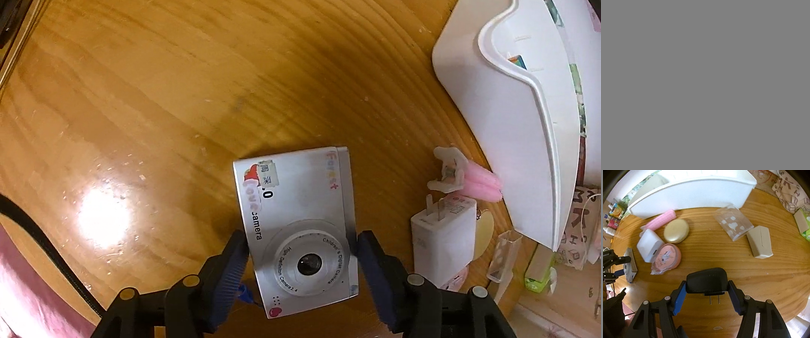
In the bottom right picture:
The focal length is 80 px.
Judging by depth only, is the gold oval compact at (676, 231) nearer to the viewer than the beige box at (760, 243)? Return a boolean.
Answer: False
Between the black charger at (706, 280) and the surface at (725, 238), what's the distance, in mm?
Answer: 85 mm.
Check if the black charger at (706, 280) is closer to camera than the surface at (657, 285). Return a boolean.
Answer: True
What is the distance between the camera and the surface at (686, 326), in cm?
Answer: 12.9 cm.
